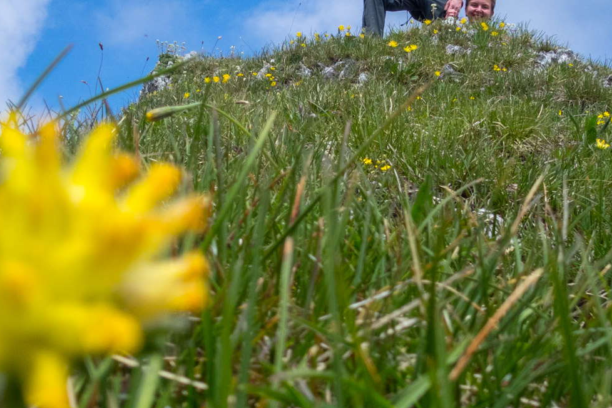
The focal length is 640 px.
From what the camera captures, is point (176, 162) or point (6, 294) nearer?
point (6, 294)

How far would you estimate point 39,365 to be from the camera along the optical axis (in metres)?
0.44

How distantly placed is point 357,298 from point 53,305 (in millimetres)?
1035

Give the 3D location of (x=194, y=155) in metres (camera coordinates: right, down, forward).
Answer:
(-0.28, -0.12, 1.67)

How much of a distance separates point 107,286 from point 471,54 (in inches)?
325

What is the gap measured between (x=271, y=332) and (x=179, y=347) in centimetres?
18

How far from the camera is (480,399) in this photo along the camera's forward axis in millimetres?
1119

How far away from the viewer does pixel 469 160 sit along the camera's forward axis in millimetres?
3654

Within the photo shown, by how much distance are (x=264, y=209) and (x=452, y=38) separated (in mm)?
8939

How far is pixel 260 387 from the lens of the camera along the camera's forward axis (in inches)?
37.2

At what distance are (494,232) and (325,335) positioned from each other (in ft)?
4.64

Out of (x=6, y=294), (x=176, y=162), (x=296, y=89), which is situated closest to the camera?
(x=6, y=294)

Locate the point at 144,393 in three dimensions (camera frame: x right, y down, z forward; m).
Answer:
(-0.20, 0.23, 0.81)

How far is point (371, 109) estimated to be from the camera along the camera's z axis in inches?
176

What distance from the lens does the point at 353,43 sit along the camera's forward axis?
30.0 feet

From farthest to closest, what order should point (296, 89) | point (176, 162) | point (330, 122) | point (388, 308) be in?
1. point (296, 89)
2. point (330, 122)
3. point (176, 162)
4. point (388, 308)

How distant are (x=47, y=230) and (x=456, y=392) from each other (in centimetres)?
87

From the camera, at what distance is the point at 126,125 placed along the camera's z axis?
1.91 metres

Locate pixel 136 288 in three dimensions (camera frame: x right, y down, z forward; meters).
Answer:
(-0.12, 0.06, 0.48)

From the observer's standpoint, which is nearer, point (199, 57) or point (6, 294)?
point (6, 294)

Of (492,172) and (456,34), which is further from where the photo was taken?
(456,34)

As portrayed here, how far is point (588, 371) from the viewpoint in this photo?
1292 mm

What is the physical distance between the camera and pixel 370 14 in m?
10.8
